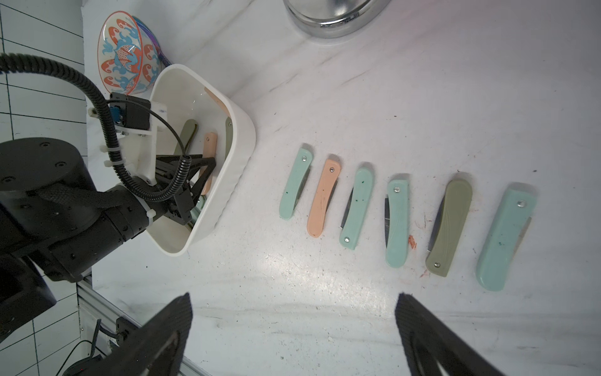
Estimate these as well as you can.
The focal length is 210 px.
distance from the surface at (49, 193) to the patterned bowl seen at (124, 55) is roughly 34.0 cm
distance from the marbled tabletop seen at (325, 293) to the surface at (380, 233) is roughly 11.2 cm
distance from the surface at (71, 259) to the surface at (150, 154) is roughly 11.6 cm
distance from the surface at (141, 296) to the surface at (383, 208) is roughly 54.1 cm
From the viewpoint of this photo, the patterned bowl seen at (124, 55) is 37.9 cm away.
